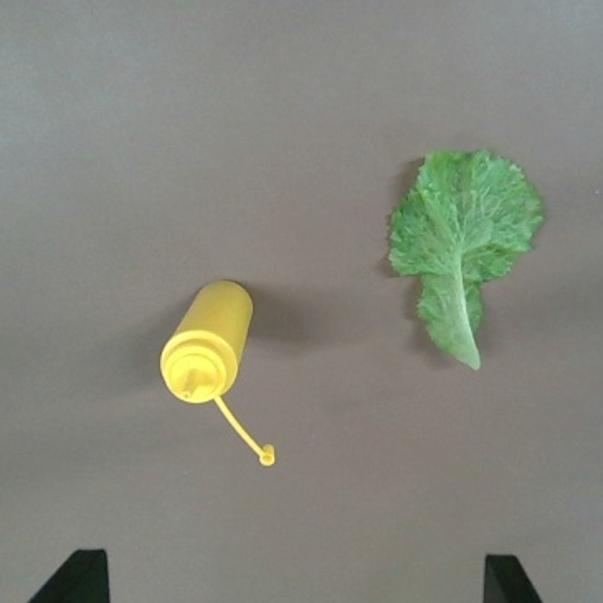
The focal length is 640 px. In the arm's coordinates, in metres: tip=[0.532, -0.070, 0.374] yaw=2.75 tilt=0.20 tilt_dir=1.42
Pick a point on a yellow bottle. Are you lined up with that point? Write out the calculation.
Yellow bottle: pixel (205, 346)
Going straight down, the gripper lands at: (302, 269)
Gap right in the image: about -0.059 m
Gap up in the image: about -0.016 m
Image right, in the arm's axes = (cos(yaw), sin(yaw)) = (cos(2.75), sin(2.75)) = (-0.924, 0.382)
Image up, in the arm's axes = (-sin(yaw), cos(yaw)) = (-0.382, -0.924)
Move = gap right * image right + gap up * image up = -0.059 * (-0.924, 0.382) + (-0.016) * (-0.382, -0.924) = (0.061, -0.008) m
Goal = tip + move = (0.532, -0.070) + (0.061, -0.008) = (0.593, -0.078) m
Distance to move = sqrt(0.061^2 + (-0.008)^2) = 0.062 m
Lined up (within 0.02 m)? 0.062 >= 0.02, so no
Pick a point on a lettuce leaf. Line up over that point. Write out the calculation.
Lettuce leaf: pixel (470, 213)
Going straight down, the gripper lands at: (302, 269)
Gap right in the image: about 0.131 m
Gap up in the image: about 0.045 m
Image right, in the arm's axes = (cos(yaw), sin(yaw)) = (cos(2.75), sin(2.75)) = (-0.924, 0.382)
Image up, in the arm's axes = (-sin(yaw), cos(yaw)) = (-0.382, -0.924)
Move = gap right * image right + gap up * image up = 0.131 * (-0.924, 0.382) + 0.045 * (-0.382, -0.924) = (-0.138, 0.008) m
Goal = tip + move = (0.532, -0.070) + (-0.138, 0.008) = (0.394, -0.062) m
Distance to move = sqrt((-0.138)^2 + 0.008^2) = 0.138 m
Lined up before the move (within 0.02 m)? 0.138 >= 0.02, so no
